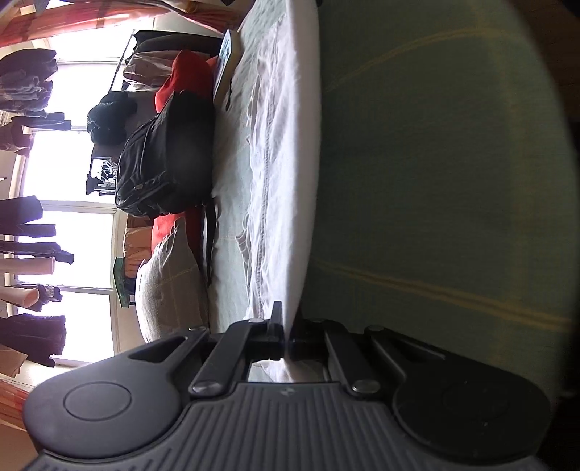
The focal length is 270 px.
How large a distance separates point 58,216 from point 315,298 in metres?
2.737

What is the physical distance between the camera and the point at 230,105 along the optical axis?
21.37 inches

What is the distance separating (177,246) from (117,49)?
8.718 feet

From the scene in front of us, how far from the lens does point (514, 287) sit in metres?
0.084

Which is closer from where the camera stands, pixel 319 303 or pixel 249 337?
pixel 249 337

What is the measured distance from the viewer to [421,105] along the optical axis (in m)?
0.129

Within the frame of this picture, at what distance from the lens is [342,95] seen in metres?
0.195

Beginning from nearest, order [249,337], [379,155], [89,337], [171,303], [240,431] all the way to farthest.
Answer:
1. [240,431]
2. [249,337]
3. [379,155]
4. [171,303]
5. [89,337]

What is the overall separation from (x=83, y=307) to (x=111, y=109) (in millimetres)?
1780

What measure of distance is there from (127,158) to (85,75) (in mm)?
2480

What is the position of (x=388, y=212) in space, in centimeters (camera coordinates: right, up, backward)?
(6.1, 2.0, -15.5)

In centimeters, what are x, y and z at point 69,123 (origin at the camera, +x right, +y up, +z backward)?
(-197.8, 111.3, -167.2)

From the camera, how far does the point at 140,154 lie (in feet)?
2.108

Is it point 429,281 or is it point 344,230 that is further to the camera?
point 344,230

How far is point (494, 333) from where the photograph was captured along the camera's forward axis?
3.53 inches

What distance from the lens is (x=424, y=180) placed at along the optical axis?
131 mm

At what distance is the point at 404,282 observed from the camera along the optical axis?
0.463 ft

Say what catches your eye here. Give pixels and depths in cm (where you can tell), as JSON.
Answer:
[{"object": "white garment", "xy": [286, 152]}, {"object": "bed", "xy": [435, 181], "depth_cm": 12.5}]
